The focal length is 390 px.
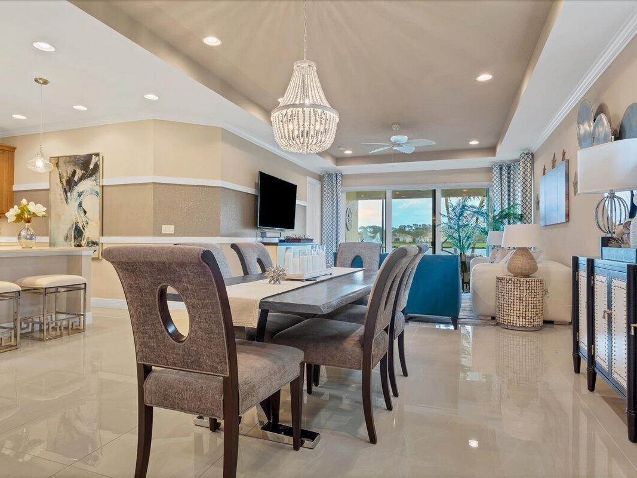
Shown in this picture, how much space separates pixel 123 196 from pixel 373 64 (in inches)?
141

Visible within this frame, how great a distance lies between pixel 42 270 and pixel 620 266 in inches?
198

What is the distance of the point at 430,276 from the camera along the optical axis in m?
4.43

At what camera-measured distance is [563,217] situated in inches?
185

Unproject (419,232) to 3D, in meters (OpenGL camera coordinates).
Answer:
(2.28, 0.14, -8.80)

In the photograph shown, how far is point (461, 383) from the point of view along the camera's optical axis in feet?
8.65

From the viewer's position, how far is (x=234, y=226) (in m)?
5.67

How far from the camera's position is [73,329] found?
13.7ft

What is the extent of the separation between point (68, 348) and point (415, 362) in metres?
3.03

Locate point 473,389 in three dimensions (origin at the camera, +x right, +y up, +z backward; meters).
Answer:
(1.01, -0.98, -2.53)

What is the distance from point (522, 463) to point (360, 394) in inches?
39.3

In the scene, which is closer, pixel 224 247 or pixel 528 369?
pixel 528 369

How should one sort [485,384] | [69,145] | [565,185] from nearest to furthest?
[485,384] → [565,185] → [69,145]

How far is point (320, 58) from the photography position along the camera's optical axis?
3869mm

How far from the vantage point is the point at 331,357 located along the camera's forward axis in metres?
1.91

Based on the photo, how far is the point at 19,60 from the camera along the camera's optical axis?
369 centimetres

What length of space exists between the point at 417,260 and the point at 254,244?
4.79ft

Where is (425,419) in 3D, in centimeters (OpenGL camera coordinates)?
(58, -97, -211)

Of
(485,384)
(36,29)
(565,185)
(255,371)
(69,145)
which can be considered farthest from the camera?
(69,145)

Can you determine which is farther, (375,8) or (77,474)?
(375,8)

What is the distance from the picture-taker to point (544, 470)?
163 centimetres

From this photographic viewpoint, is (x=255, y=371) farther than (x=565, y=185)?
No

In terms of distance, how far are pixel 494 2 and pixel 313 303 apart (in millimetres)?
2751
